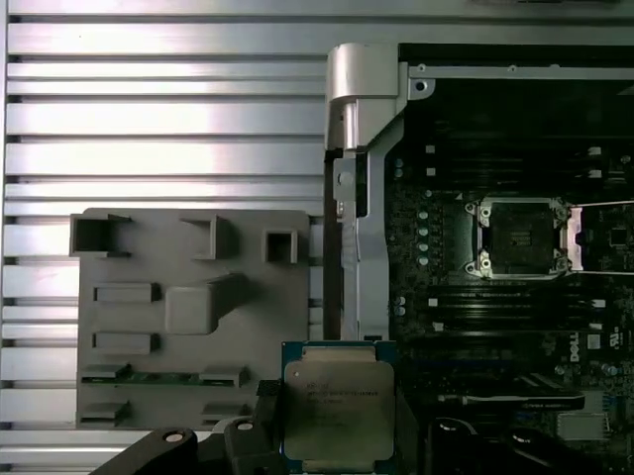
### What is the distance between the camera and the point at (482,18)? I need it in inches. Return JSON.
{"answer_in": 15.3}

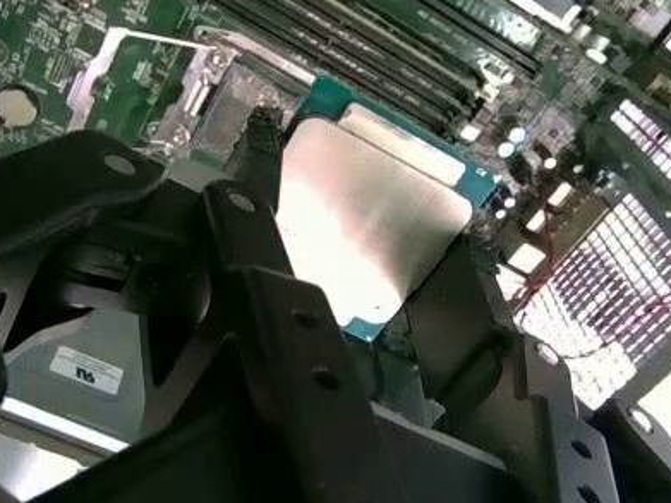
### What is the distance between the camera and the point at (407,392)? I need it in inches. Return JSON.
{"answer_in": 15.3}

